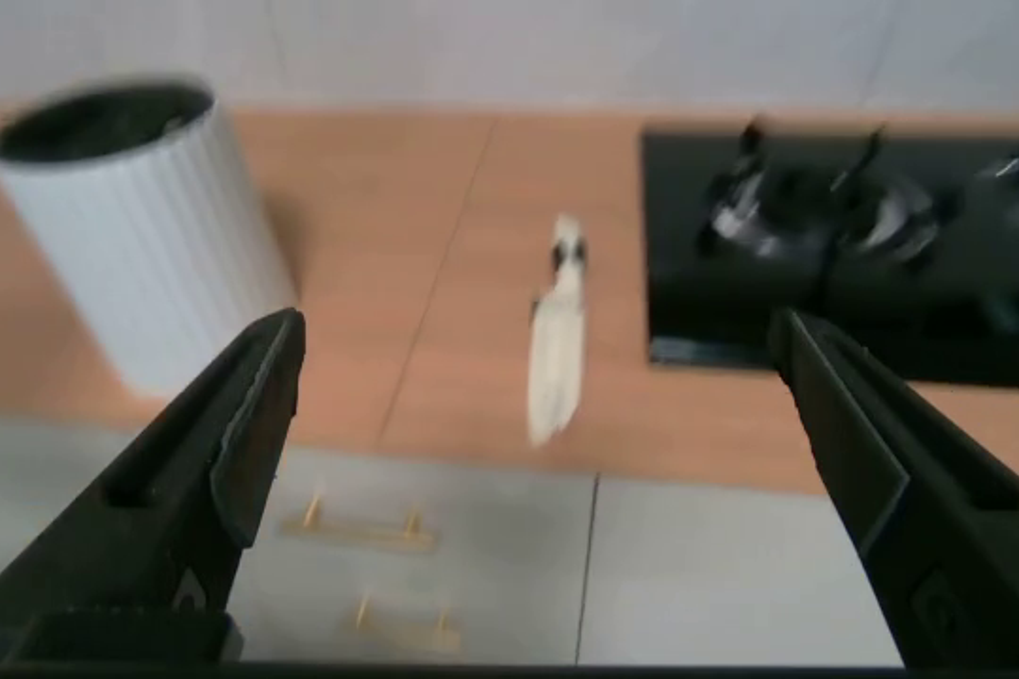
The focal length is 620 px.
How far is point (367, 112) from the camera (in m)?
0.805
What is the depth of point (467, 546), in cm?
40.5
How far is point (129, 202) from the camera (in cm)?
38.2
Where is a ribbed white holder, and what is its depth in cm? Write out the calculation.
Pixel: (140, 208)
Edges: (59, 277), (242, 164)
Apparent span = sqrt((242 - 59)**2 + (277 - 164)**2) = 215 px
Physical span ~ 14.4 cm
Distance from the camera = focal length * physical span / apparent span = 620 * 14.4 / 215 = 41.5 cm
